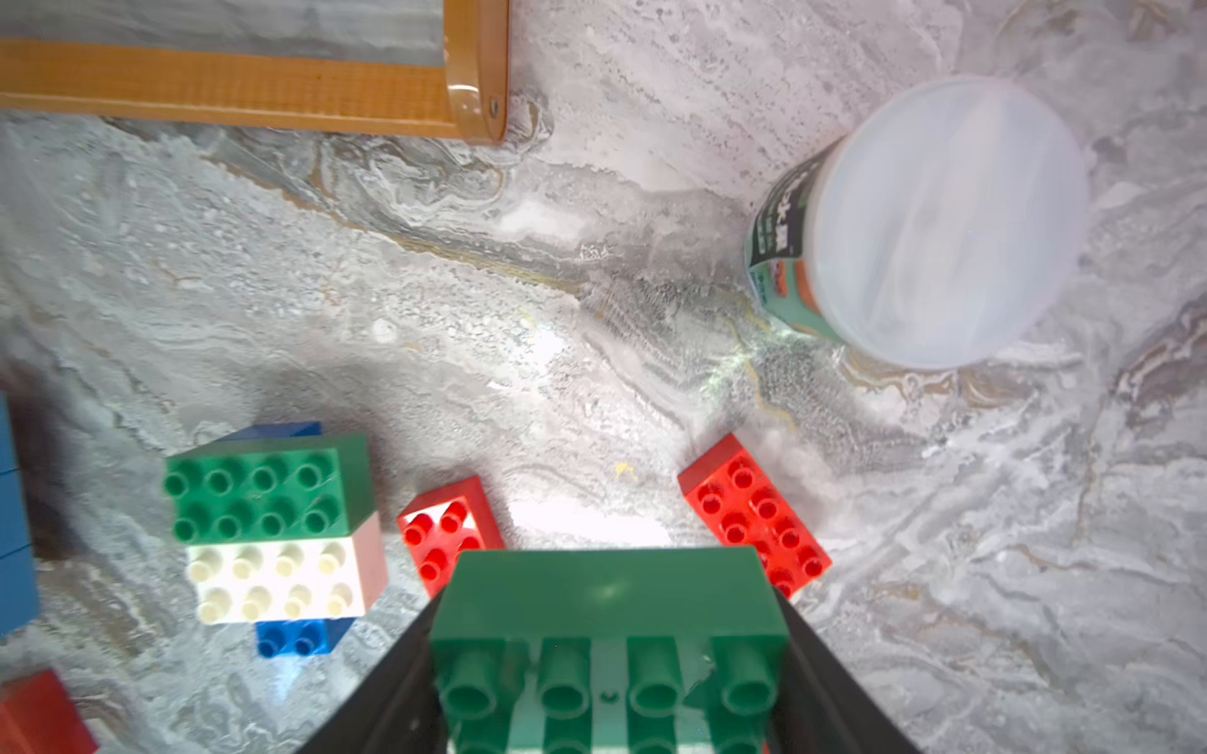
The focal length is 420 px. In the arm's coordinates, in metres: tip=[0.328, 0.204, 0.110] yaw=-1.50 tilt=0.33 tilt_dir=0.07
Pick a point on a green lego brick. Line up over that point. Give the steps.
Green lego brick: at (613, 648)
Spot straight below the gripper: (606, 611)
Offset right in the picture ~ 0.002 m
Offset up in the picture ~ 0.009 m, ignoring height (the point only appears below the landing spot because of the viewpoint)
Picture right, in the arm's axes = (cos(yaw), sin(yaw)) = (cos(-1.50), sin(-1.50)) = (0.071, -0.997)
Picture up, in the arm's axes = (-sin(yaw), cos(yaw)) = (0.997, 0.071)
Move = offset right * picture right + offset up * picture up = 0.002 * (0.071, -0.997) + 0.009 * (0.997, 0.071) = (0.009, -0.001) m
Target = tip + move = (0.328, 0.204) + (0.009, -0.001) = (0.337, 0.203) m
Distance to move = sqrt(0.009**2 + (-0.001)**2) = 0.009 m
Lined up before the move (within 0.02 m)? 0.009 < 0.02, so yes
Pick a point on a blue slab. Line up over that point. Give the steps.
Blue slab: at (283, 637)
Spot straight below the gripper: (606, 611)
Offset right in the picture ~ -0.135 m
Offset up in the picture ~ -0.066 m
Picture right, in the arm's axes = (cos(yaw), sin(yaw)) = (cos(-1.50), sin(-1.50)) = (0.071, -0.997)
Picture up, in the arm's axes = (-sin(yaw), cos(yaw)) = (0.997, 0.071)
Move = offset right * picture right + offset up * picture up = -0.135 * (0.071, -0.997) + (-0.066) * (0.997, 0.071) = (-0.075, 0.130) m
Target = tip + move = (0.328, 0.204) + (-0.075, 0.130) = (0.253, 0.334) m
Distance to move = sqrt((-0.075)**2 + 0.130**2) = 0.150 m
Lined up before the move (within 0.02 m)? 0.150 >= 0.02, so no
